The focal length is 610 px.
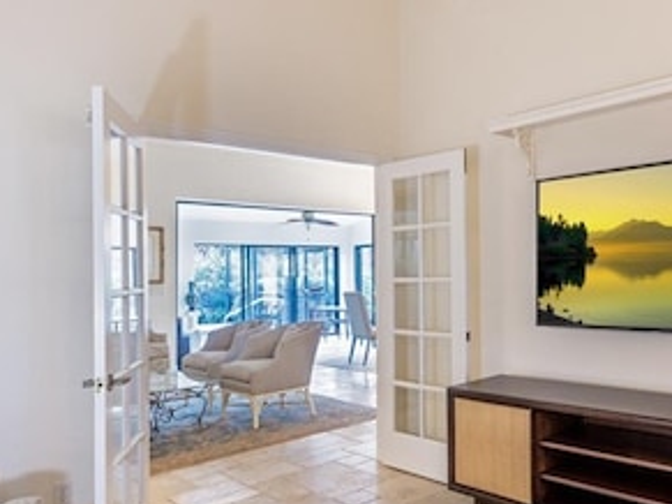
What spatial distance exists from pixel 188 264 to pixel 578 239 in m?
7.83

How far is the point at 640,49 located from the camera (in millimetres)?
2944

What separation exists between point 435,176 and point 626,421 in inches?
83.8

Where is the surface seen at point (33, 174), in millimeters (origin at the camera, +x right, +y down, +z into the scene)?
(-1298, -343, 3219)

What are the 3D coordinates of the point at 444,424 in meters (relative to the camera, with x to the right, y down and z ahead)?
(0.75, 1.15, 3.95)

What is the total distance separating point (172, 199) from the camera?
851 cm

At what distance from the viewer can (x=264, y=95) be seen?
12.5 ft

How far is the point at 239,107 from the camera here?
373 centimetres

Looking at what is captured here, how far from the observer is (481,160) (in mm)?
3827

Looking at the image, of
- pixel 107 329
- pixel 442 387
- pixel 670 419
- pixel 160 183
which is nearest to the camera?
pixel 670 419

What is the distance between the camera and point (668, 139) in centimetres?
277

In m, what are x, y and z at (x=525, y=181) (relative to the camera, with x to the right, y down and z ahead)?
(1.16, -0.43, 3.53)

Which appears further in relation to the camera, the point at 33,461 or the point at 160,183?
the point at 160,183

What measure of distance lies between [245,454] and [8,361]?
2.15 meters

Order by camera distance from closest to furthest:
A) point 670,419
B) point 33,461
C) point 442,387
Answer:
1. point 670,419
2. point 33,461
3. point 442,387

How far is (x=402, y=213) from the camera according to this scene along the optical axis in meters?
4.27

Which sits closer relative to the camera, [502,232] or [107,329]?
[107,329]

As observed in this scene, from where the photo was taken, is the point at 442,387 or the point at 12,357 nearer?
the point at 12,357

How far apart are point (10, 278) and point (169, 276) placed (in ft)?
17.7

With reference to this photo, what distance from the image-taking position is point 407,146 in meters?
4.34

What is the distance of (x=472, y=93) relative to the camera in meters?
3.87

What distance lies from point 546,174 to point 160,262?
594cm

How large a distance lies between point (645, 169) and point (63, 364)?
297cm
